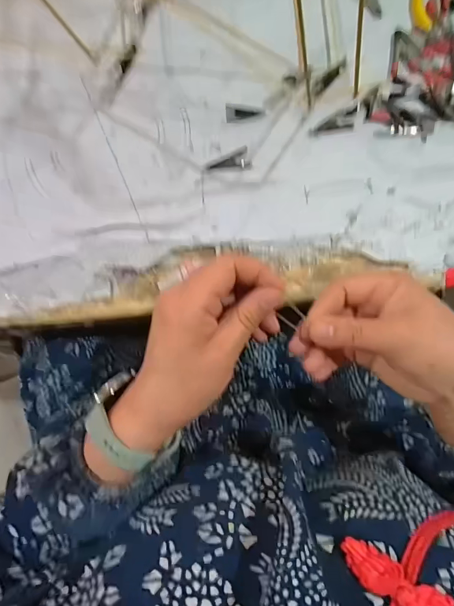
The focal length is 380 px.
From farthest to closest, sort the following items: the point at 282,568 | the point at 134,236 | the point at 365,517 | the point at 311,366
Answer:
the point at 134,236 → the point at 311,366 → the point at 365,517 → the point at 282,568

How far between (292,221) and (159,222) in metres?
0.119

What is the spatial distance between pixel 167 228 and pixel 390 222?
0.197m

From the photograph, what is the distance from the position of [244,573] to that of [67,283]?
0.859ft

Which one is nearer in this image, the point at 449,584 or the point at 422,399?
the point at 449,584

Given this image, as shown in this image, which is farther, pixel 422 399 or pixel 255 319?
pixel 422 399

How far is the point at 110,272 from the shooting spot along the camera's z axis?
0.343 m

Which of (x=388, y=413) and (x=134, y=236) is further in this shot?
(x=388, y=413)

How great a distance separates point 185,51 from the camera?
377 mm

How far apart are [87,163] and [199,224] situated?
12.4 cm

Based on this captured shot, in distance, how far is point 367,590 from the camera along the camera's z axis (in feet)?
0.617

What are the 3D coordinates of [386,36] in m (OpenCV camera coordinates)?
(0.152, -0.253, 0.365)

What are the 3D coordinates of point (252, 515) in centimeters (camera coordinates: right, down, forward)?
(1.6, 12.9, 23.3)

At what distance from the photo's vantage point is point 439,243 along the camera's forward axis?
33.5 centimetres

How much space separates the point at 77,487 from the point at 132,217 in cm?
22.0

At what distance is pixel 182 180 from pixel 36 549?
308mm

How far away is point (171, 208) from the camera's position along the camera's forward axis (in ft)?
1.138

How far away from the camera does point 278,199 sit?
0.344m

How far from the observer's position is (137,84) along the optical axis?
0.369m

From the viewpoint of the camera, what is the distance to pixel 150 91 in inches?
14.49

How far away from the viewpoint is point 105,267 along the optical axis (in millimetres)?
344

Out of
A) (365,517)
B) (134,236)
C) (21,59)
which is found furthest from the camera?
(21,59)

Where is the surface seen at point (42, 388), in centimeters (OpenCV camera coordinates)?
(-19.6, 9.1, 40.9)
